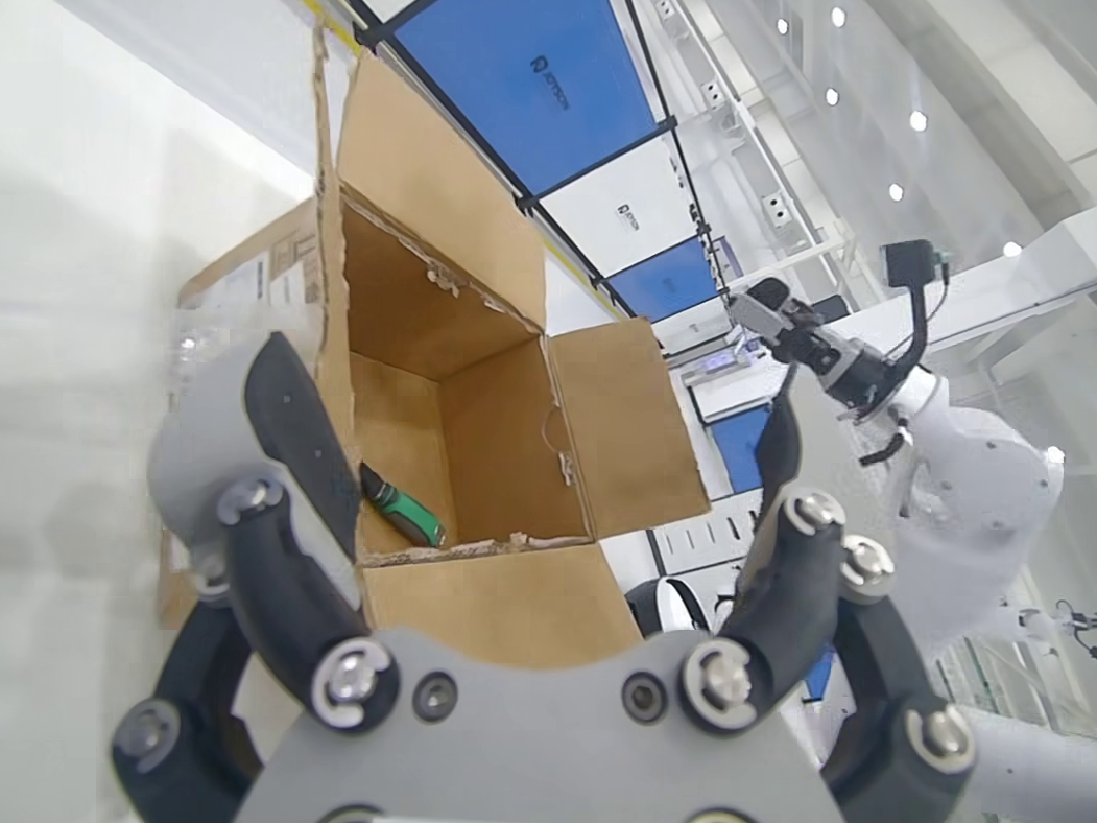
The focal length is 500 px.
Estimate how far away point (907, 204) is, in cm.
555.1
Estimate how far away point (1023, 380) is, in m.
5.081
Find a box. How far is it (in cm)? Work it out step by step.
Pixel: (402, 282)
Edge pixels: (266, 228), (610, 574)
Size in pixels = sqrt((610 - 266)^2 + (574 - 228)^2) = 488 px
Physical size ≈ 40.8 cm
Distance from the camera = focal length * physical size / size in pixels = 500 * 40.8 / 488 = 41.8 cm
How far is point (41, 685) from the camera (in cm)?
22.2
